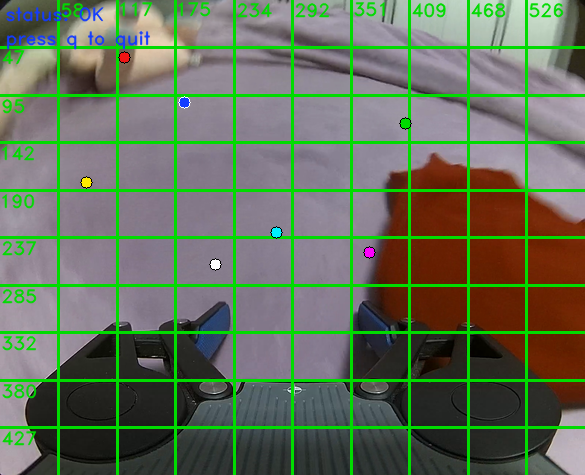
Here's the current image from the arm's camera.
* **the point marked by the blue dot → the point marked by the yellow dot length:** 9.1 inches
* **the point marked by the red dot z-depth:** 16.7 inches
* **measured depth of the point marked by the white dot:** 7.5 inches
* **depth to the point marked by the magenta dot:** 8.0 inches
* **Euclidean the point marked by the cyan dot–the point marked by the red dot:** 23.1 inches
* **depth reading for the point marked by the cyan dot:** 8.4 inches
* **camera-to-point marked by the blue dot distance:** 15.6 inches
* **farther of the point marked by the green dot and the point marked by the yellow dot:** The point marked by the green dot
